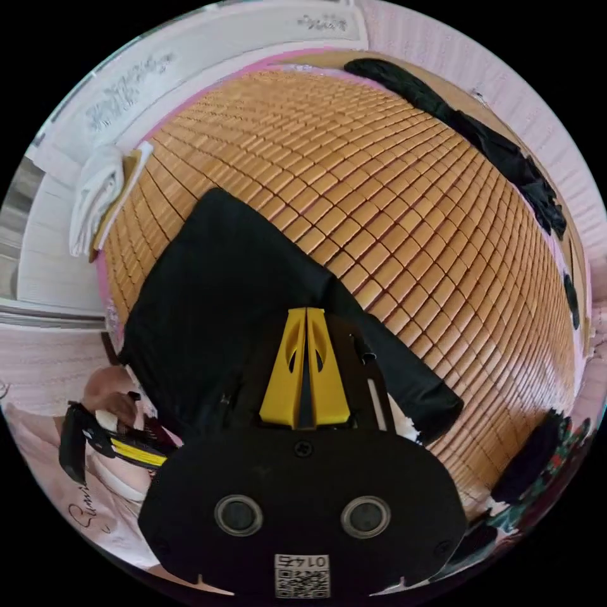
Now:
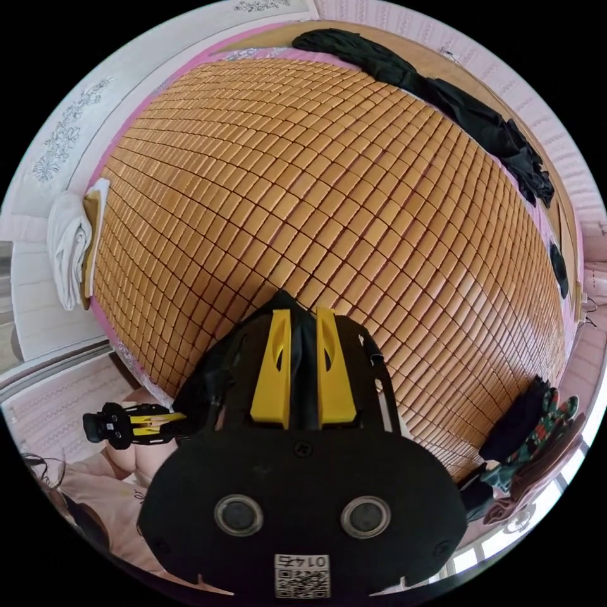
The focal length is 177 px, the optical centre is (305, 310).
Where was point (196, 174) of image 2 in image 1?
[243, 150]
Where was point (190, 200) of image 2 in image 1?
[229, 169]
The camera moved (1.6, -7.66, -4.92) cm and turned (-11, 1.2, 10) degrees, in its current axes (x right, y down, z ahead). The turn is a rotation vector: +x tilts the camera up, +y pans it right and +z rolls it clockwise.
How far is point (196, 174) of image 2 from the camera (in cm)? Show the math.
Same point in image 1: (243, 150)
Lens distortion: too large to triangulate
Depth by eye ≈ 23.3 cm
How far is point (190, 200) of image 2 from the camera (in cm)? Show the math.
Same point in image 1: (229, 169)
Lens distortion: too large to triangulate
Depth by eye ≈ 24.2 cm
